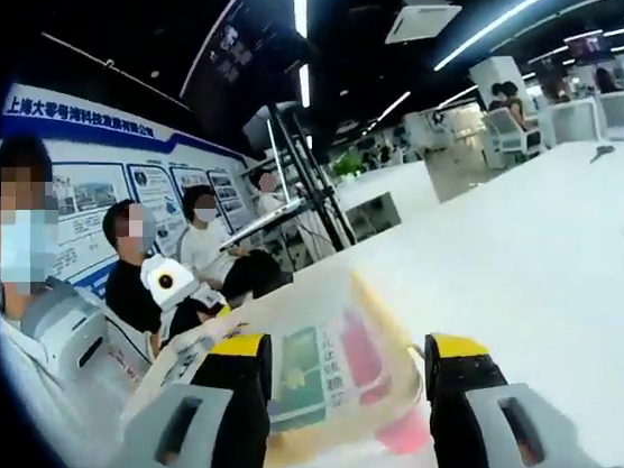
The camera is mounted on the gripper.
Looking through the camera, pixel (209, 89) is about 74.9 cm away.
Looking through the camera, pixel (487, 375) is about 5.7 cm away.
Looking through the camera, pixel (163, 187) is about 208.7 cm away.
Looking through the camera, pixel (519, 220) is about 27.8 cm away.
Looking through the camera, pixel (434, 327) is about 20.1 cm away.
Looking through the camera, pixel (249, 375) is about 7.6 cm away.
Looking through the camera, pixel (439, 275) is about 27.8 cm away.
